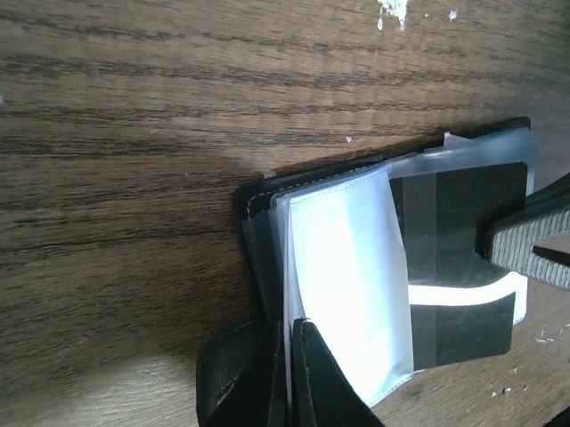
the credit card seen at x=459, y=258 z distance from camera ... 0.139 m.
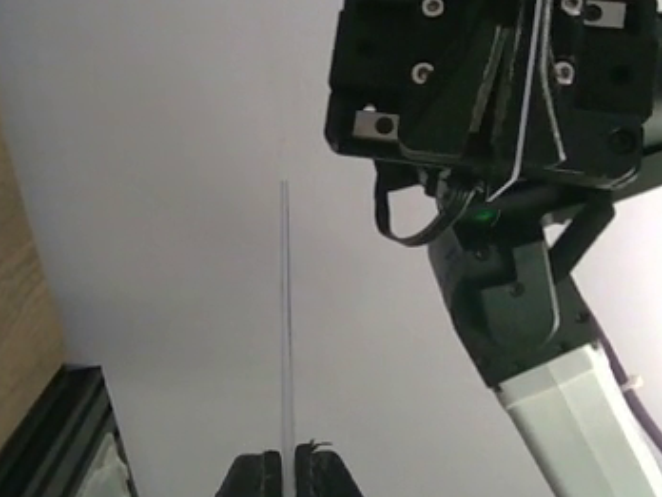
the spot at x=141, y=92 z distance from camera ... 0.676 m.
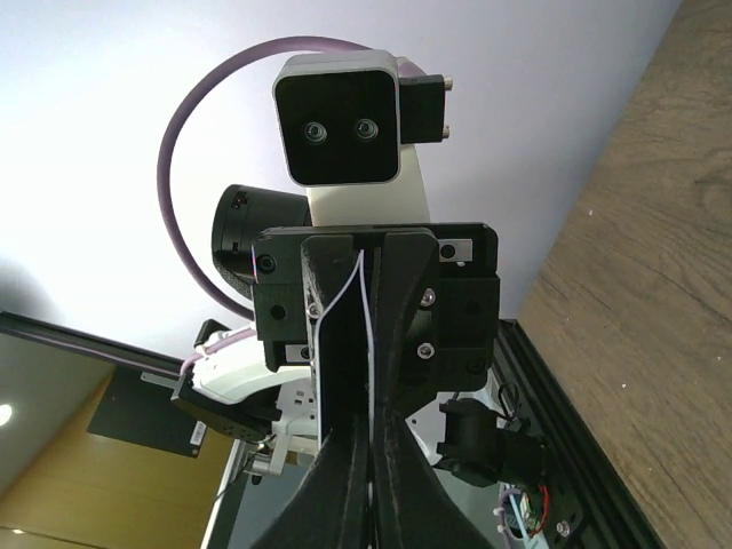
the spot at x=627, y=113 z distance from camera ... 0.606 m.
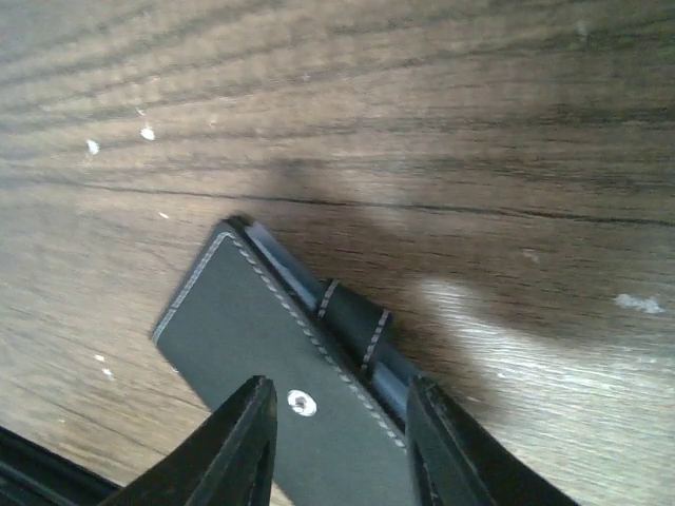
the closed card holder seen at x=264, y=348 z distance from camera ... 0.122 m.
